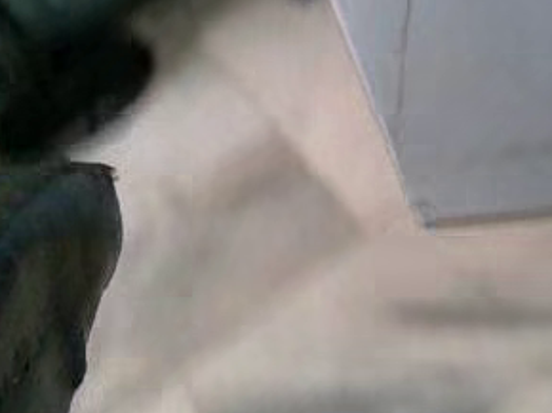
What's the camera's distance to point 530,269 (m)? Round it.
Roughly 0.90 metres.

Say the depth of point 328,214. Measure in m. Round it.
Looks like 1.07 metres.

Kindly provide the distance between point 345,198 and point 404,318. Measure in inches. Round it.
Roughly 9 inches.

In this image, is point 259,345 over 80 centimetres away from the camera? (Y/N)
Y

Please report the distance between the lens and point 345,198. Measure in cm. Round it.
Depth: 108 centimetres.

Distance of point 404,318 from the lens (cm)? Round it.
92 centimetres, roughly.

